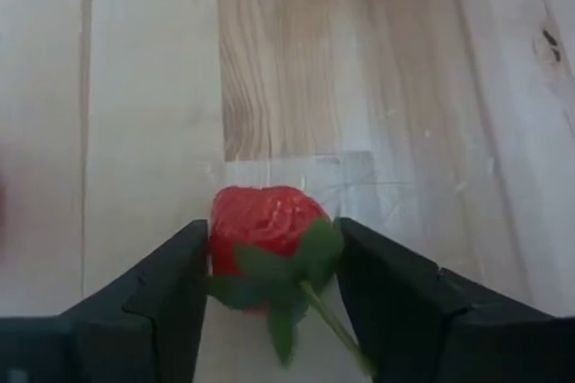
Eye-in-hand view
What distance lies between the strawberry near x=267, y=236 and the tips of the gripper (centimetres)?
2.0 centimetres.
